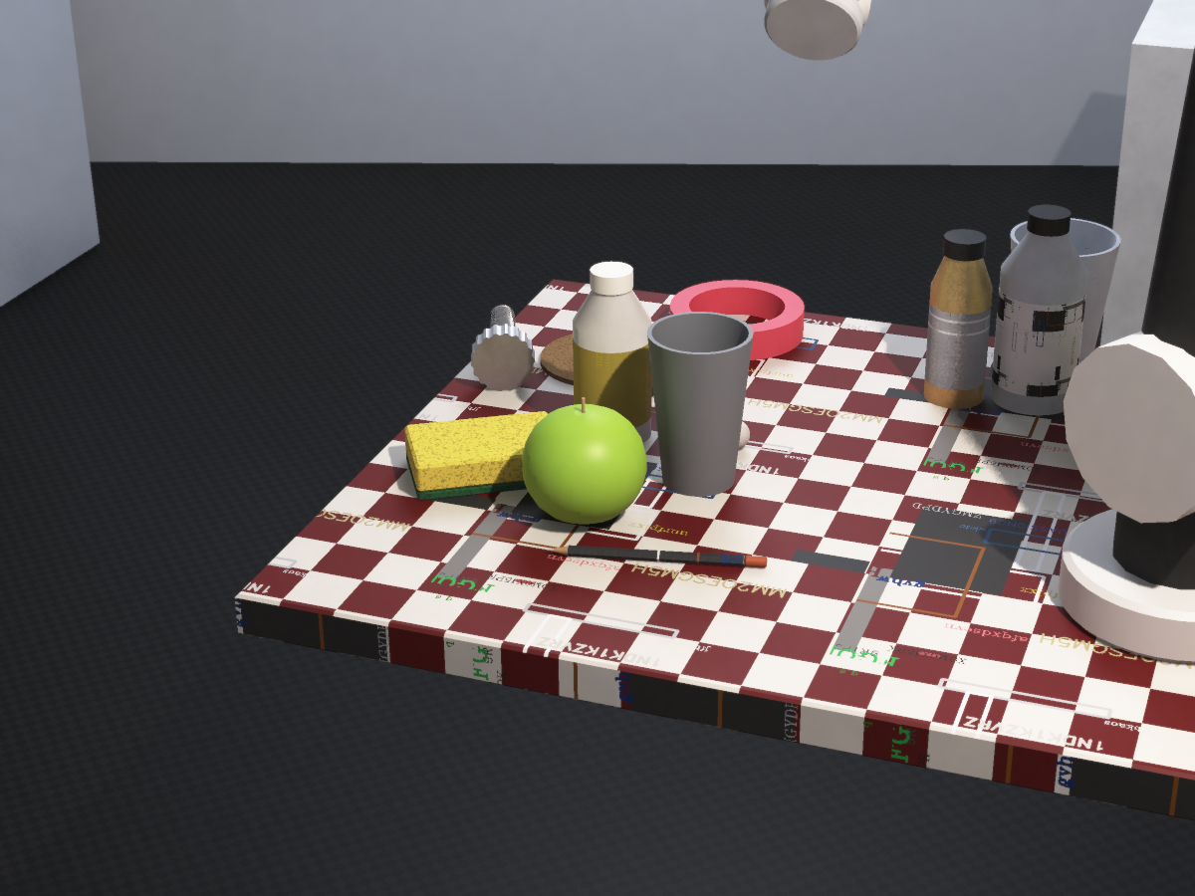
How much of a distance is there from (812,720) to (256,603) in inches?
14.20

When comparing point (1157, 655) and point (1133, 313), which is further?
point (1133, 313)

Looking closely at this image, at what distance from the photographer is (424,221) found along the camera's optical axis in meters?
3.84

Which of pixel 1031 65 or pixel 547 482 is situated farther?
pixel 1031 65

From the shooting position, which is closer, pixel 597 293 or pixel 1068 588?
pixel 1068 588

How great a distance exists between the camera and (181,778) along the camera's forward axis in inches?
91.60

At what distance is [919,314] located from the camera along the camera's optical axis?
3442mm

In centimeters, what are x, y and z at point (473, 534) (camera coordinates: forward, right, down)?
(140.8, -8.2, 5.7)

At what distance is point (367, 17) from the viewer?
13.123ft

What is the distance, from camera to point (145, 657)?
2546 millimetres

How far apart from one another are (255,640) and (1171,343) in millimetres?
1585

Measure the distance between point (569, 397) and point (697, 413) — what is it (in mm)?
199

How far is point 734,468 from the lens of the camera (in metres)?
1.46

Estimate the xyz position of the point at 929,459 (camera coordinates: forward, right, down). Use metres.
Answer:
(1.496, 0.234, 0.008)

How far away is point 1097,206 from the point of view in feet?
12.70

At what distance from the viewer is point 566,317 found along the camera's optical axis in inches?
68.04

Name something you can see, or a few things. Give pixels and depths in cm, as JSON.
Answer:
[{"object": "cup", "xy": [699, 397], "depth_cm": 140.8}, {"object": "sponge", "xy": [468, 455], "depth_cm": 145.1}]

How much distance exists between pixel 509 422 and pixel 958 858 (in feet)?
3.04
